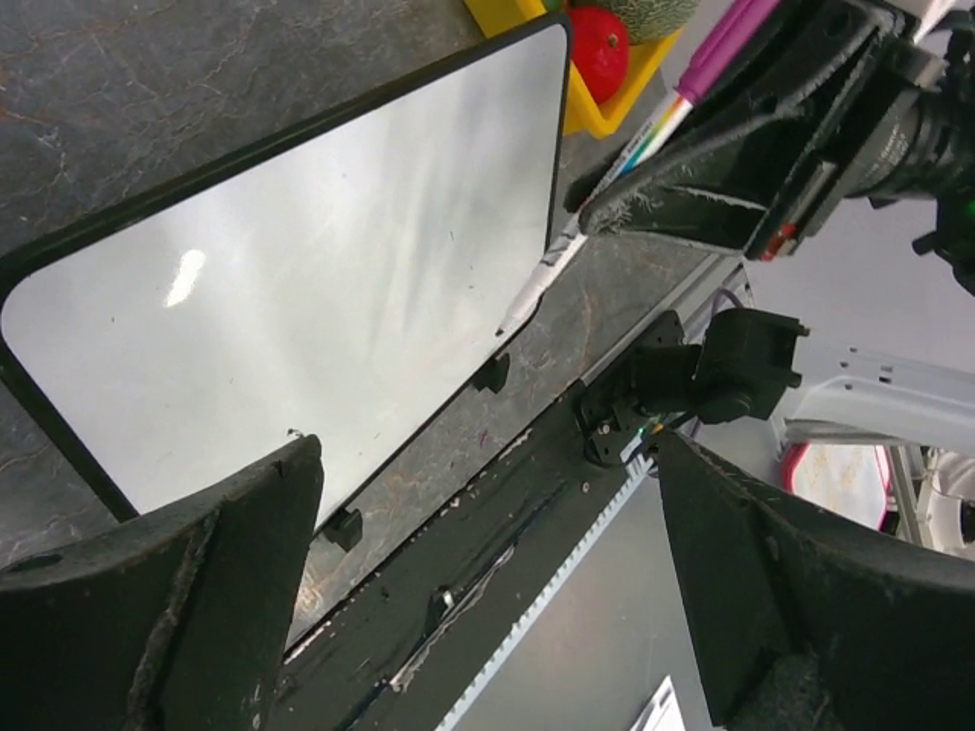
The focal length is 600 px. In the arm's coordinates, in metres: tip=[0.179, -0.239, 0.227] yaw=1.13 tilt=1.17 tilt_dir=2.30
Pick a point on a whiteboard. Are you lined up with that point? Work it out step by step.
Whiteboard: at (323, 296)
Where the gripper would land, going straight down: (203, 451)
Error right in the image ~ 0.010 m
Error up in the image ~ 0.062 m
Image right, in the arm's axes = (cos(yaw), sin(yaw)) = (cos(1.13), sin(1.13)) = (0.427, 0.904)
Image up, in the arm's axes = (-sin(yaw), cos(yaw)) = (-0.904, 0.427)
Move = error right * image right + error up * image up = 0.010 * (0.427, 0.904) + 0.062 * (-0.904, 0.427) = (-0.052, 0.036) m
Goal = tip + move = (0.179, -0.239) + (-0.052, 0.036) = (0.127, -0.203) m
Length of the move = sqrt((-0.052)**2 + 0.036**2) = 0.063 m
Lined up (within 0.02 m)? 0.063 >= 0.02, so no
